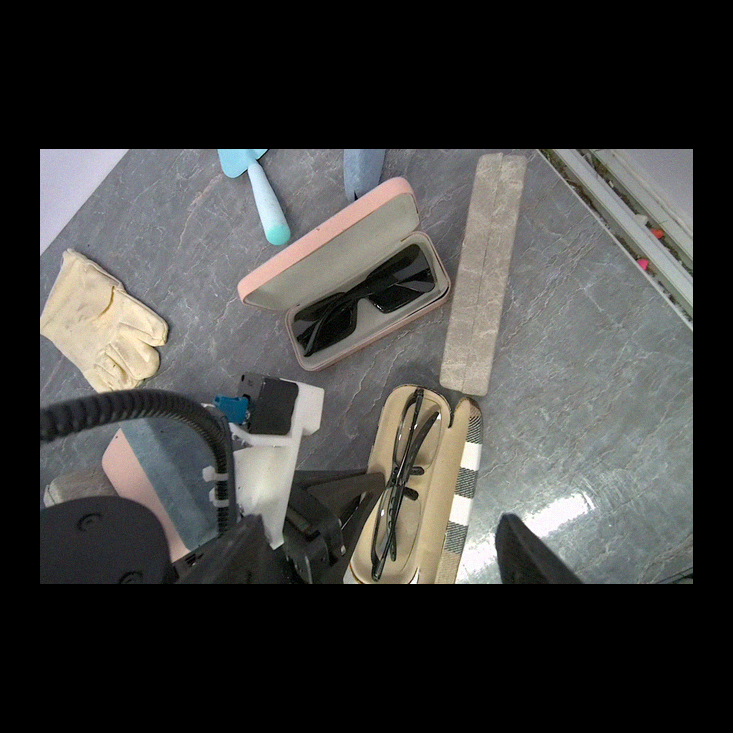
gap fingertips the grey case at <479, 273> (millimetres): 172
